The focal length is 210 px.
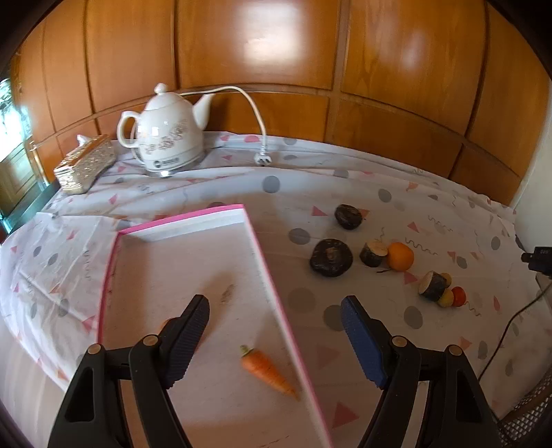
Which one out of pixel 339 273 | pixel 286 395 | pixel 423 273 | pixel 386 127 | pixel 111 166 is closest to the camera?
pixel 286 395

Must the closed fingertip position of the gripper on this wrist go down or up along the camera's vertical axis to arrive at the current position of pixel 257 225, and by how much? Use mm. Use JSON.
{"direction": "up", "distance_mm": 55}

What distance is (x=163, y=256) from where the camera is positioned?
244mm

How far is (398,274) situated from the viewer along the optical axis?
0.811 ft

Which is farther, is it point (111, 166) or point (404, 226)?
point (111, 166)

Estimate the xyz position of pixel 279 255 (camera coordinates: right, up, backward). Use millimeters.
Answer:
(7, -18, -257)

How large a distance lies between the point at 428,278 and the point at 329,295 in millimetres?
135

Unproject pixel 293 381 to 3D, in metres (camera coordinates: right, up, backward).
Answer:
(0.017, -0.123, -0.155)

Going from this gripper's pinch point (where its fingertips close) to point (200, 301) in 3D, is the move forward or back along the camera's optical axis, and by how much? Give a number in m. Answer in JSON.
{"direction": "back", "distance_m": 0.028}

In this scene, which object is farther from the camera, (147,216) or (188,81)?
(188,81)

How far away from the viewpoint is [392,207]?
353 millimetres

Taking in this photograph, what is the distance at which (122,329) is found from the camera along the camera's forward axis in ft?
0.565

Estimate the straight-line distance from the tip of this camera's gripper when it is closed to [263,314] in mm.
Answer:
82

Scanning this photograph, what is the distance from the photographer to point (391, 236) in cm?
30.0

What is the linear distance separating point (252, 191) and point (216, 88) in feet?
0.991

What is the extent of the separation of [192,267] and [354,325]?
7.80 inches

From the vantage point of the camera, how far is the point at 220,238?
268 millimetres

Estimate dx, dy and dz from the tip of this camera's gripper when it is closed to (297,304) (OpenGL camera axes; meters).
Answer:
(0.025, -0.033, -0.083)

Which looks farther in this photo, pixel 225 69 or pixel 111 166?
pixel 111 166

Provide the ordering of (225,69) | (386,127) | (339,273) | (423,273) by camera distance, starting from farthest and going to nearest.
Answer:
(386,127) → (225,69) → (423,273) → (339,273)

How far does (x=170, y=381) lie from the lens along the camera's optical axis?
5.7 centimetres

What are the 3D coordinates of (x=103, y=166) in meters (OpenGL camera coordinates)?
(-0.472, 0.202, -0.419)

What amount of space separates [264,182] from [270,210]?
0.061 m

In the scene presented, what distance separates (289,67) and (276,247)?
1.277 feet

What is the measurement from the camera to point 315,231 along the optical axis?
292 mm

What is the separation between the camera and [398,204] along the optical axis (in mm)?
358

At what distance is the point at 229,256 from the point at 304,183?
188 millimetres
